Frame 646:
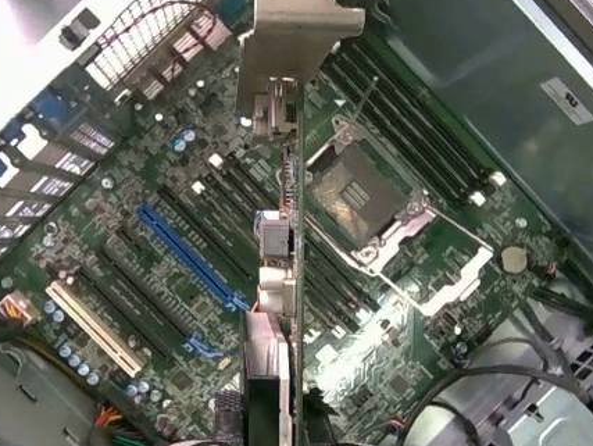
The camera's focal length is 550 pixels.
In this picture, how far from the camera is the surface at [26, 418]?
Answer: 298 mm
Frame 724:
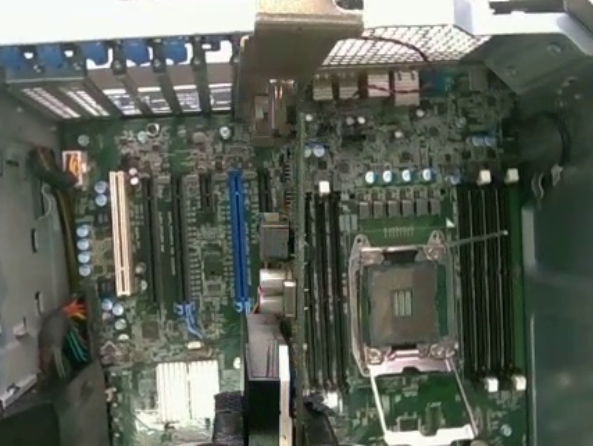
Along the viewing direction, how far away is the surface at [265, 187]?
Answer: 387 mm
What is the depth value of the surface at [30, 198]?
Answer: 318 mm
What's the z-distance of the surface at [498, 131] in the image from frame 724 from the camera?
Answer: 416 mm
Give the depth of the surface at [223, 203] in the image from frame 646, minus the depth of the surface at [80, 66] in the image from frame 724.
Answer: 116 mm
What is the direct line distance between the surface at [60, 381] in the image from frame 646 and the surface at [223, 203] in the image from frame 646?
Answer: 169 mm
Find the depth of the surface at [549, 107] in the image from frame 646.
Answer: 318 mm
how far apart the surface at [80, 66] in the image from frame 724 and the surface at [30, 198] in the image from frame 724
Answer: 95 mm
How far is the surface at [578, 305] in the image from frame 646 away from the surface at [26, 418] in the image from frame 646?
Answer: 397 mm
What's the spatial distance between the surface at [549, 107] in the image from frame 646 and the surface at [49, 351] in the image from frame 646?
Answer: 355 mm
